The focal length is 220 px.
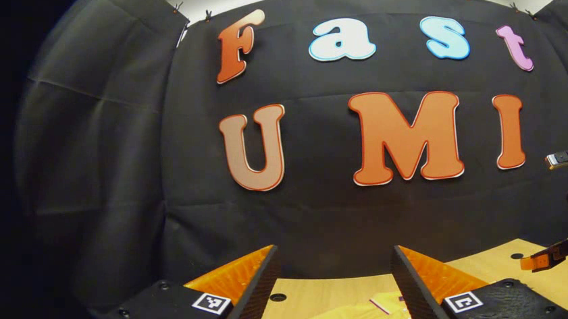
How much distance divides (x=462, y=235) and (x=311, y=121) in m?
0.675

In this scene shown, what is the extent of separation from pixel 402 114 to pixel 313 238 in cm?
52.6

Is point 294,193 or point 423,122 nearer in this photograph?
point 423,122

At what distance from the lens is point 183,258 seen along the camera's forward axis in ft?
2.295

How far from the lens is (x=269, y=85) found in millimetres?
716

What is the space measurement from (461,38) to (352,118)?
1.891 feet

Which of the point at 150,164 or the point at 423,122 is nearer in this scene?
the point at 423,122

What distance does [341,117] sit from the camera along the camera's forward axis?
0.625 meters

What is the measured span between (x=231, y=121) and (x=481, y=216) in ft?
3.117

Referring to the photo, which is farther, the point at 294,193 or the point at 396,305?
the point at 294,193

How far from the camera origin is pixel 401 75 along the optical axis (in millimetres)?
553

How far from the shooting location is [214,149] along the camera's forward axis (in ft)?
2.491

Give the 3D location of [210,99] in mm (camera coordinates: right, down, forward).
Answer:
(-299, -259, 787)

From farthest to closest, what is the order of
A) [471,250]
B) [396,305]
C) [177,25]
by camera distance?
[177,25]
[471,250]
[396,305]

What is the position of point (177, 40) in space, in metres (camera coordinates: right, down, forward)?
(-0.614, -0.687, 0.876)

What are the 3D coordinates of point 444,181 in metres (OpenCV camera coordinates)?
(0.480, 0.082, 0.518)

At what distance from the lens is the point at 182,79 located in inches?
32.67

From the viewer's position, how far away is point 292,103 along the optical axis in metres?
0.685

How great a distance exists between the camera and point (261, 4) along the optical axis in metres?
0.792

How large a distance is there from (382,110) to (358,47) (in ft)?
0.891

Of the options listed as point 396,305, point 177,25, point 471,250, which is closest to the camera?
point 396,305

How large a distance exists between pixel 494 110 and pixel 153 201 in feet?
4.158

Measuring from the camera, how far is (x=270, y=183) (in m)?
0.693
